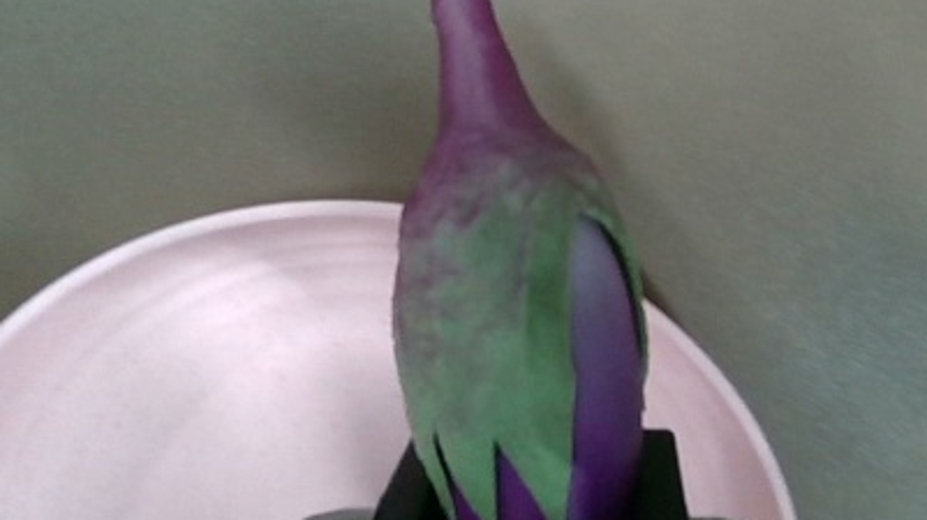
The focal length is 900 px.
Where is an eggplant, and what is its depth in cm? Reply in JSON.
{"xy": [516, 301], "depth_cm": 12.0}
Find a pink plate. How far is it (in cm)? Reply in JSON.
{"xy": [193, 389], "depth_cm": 20.1}
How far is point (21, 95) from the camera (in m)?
0.190
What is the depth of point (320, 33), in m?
0.193
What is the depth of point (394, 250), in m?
0.193
